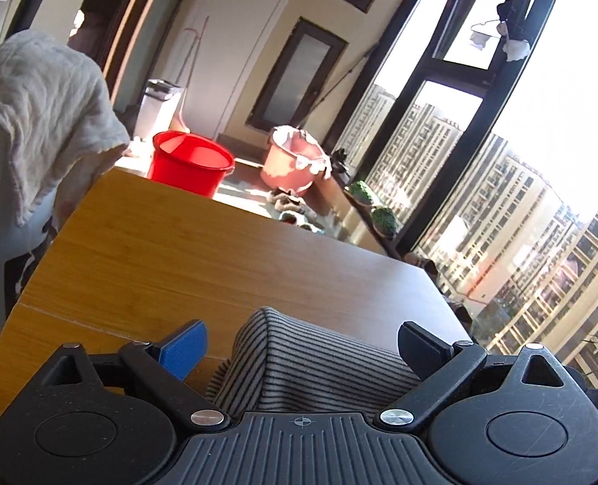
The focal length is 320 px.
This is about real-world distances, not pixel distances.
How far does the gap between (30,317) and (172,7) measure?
2.368 meters

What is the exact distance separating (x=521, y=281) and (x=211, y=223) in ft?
3.956

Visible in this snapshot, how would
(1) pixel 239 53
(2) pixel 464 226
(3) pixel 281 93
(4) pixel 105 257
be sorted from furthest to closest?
(3) pixel 281 93 > (1) pixel 239 53 > (2) pixel 464 226 > (4) pixel 105 257

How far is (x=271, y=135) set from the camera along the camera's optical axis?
6.957 ft

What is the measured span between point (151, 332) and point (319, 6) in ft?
8.402

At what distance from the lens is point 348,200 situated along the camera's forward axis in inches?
76.00

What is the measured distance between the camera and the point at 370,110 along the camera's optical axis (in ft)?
7.364

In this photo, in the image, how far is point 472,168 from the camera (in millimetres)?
1315

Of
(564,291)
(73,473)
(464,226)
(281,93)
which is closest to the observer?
(73,473)

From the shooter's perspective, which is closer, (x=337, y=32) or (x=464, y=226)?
(x=464, y=226)

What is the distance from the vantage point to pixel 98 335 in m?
0.198

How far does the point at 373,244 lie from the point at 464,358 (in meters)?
1.546

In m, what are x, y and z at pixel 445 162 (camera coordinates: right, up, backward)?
(0.681, 0.375, -1.363)

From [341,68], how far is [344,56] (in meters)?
0.111

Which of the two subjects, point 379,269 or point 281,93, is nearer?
point 379,269

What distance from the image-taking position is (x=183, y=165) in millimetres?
1027

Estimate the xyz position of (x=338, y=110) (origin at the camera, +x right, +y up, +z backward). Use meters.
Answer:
(0.322, 1.087, -2.491)

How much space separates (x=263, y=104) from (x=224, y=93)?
330 mm

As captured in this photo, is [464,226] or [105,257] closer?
[105,257]

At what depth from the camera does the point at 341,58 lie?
2241mm

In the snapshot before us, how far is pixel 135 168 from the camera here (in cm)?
144.4

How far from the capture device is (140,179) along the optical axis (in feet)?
1.318

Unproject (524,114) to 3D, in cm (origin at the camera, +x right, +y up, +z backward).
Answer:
(99.8, 57.6, -108.8)
